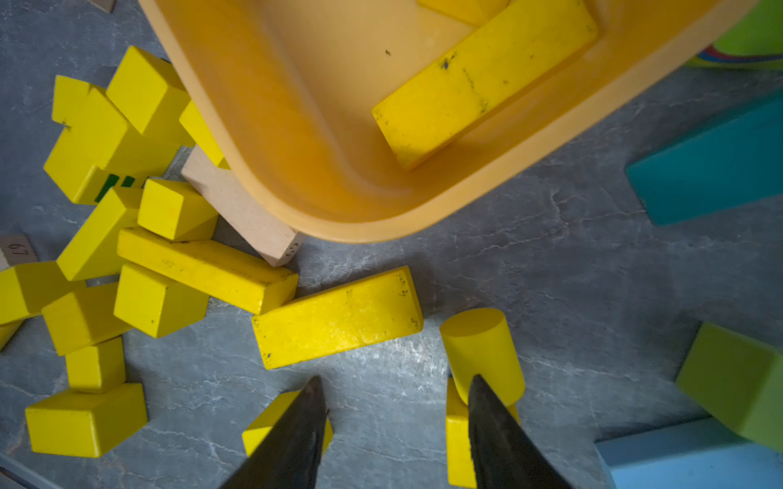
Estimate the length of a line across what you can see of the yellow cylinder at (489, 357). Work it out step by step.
Real size: about 2.8 cm
Opposite edges: (451, 369), (514, 350)
Size in the image = sqrt((514 - 451)^2 + (369 - 350)^2) = 66 px
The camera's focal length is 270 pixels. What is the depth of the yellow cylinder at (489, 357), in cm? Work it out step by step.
Depth = focal length * real size / size in the image = 270 * 2.8 / 66 = 11.5 cm
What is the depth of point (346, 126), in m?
0.142
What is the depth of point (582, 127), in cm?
6.7
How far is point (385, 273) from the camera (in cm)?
13.4
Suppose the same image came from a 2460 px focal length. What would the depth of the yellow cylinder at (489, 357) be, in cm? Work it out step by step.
Depth = focal length * real size / size in the image = 2460 * 2.8 / 66 = 104.4 cm
